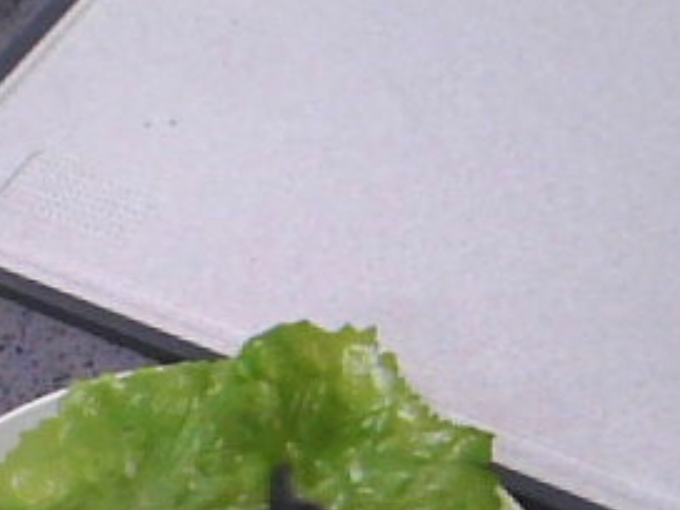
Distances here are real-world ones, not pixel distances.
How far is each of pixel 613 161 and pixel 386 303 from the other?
3.32 inches

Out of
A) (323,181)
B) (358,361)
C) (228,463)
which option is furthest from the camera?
(323,181)

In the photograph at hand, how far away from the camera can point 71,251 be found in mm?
366

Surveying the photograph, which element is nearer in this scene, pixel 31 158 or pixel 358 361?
pixel 358 361

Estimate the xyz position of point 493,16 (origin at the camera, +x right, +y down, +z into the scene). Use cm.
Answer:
(5.1, -8.0, 42.4)

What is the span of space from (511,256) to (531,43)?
0.092 meters

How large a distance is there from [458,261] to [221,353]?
2.86 inches

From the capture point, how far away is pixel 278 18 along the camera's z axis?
1.416 ft

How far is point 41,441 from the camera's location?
0.980 feet

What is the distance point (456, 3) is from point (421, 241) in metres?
0.108

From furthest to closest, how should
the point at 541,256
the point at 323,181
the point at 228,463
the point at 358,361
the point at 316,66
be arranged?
the point at 316,66 > the point at 323,181 > the point at 541,256 > the point at 358,361 > the point at 228,463

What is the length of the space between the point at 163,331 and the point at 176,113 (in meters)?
0.090

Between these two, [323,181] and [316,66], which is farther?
[316,66]

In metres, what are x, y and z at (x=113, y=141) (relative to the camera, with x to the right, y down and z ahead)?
(-0.074, -0.037, 0.396)

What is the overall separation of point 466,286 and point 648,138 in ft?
0.256

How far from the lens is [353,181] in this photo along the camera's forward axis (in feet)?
1.239

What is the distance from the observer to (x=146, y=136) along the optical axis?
1.302ft

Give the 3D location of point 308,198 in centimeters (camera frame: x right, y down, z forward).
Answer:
(-1.0, -1.7, 37.4)

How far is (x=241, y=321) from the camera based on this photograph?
1.130ft

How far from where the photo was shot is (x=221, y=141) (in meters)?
0.393

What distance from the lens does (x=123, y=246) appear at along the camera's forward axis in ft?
1.199

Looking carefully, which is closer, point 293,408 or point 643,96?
point 293,408

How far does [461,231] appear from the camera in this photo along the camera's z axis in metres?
0.362
